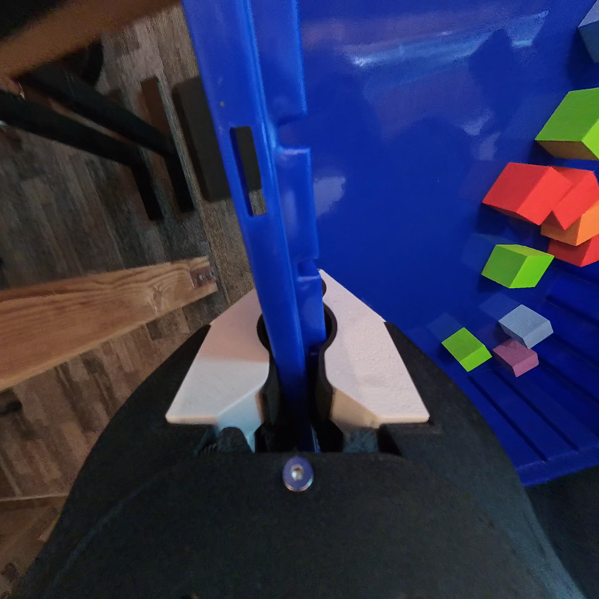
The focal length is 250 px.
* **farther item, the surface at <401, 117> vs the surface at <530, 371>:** the surface at <530, 371>
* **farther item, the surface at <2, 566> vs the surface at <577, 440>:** the surface at <2, 566>
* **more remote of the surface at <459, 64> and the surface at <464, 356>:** the surface at <464, 356>
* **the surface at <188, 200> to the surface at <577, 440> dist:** 1.40 m
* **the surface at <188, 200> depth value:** 1.21 m
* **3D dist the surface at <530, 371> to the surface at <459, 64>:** 0.29 m
